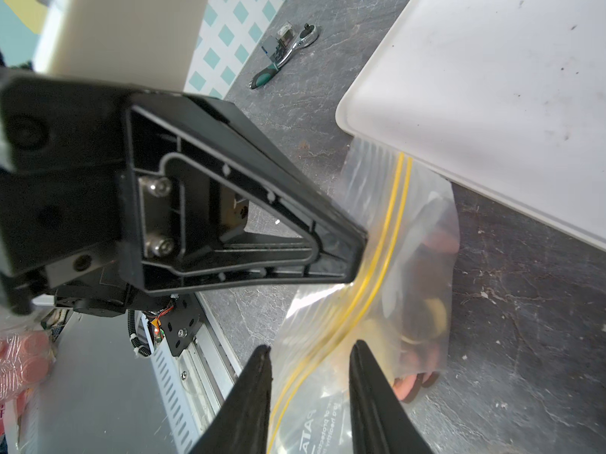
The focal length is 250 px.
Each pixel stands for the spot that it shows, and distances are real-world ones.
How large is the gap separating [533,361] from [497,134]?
17.4 centimetres

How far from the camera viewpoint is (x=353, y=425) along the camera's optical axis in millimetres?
85

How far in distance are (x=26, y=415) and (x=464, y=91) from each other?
985mm

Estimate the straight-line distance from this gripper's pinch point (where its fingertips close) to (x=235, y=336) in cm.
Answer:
26.1

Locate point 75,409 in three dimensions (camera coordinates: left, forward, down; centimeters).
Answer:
(41.5, 47.9, 31.2)

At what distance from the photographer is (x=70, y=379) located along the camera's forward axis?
527 mm

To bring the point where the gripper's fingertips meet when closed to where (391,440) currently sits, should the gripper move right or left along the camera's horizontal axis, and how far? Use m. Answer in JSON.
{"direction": "right", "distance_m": 0.018}

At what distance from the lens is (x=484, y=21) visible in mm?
267

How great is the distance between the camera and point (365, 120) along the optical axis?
0.317 m

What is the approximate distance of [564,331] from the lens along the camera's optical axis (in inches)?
6.68

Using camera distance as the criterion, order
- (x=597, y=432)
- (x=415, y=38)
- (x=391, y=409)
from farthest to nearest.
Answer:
(x=415, y=38) → (x=597, y=432) → (x=391, y=409)

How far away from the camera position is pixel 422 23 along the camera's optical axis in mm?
313

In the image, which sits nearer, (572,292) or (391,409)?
(391,409)

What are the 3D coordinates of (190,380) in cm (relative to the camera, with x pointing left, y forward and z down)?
(14.9, 34.5, 19.0)

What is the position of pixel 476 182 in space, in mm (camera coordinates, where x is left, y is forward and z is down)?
(-156, 225, -38)

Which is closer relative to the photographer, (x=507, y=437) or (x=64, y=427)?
(x=507, y=437)

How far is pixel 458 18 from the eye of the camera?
0.940 feet

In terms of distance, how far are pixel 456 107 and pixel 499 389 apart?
23.5cm

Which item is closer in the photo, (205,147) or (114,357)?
(205,147)

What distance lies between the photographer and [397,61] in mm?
317

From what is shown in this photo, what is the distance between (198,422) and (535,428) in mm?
330

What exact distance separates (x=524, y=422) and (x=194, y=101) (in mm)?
259

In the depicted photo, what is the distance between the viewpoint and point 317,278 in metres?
0.102

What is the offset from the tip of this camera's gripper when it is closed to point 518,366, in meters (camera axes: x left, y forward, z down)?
(-0.148, 0.081, 0.042)

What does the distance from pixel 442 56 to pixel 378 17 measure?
0.142m

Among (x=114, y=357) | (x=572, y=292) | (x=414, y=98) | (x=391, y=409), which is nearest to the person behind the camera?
(x=391, y=409)

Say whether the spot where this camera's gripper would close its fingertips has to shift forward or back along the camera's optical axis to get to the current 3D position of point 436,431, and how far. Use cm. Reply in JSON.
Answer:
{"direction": "forward", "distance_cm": 9.5}
